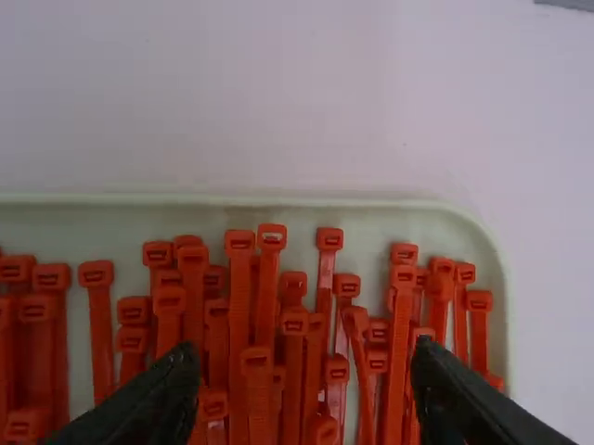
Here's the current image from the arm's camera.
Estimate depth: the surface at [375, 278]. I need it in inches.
5.5 inches
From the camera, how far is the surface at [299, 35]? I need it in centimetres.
14.2 centimetres
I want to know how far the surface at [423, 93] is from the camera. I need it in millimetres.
153 millimetres
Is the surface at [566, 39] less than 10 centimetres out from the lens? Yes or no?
No
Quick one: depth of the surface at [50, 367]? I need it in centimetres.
11.0 centimetres
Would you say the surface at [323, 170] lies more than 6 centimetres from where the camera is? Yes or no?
Yes
